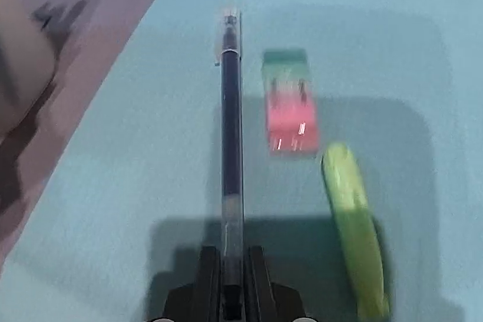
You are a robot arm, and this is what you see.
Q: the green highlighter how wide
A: 1.3 cm
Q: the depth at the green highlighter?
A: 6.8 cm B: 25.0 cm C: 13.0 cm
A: C
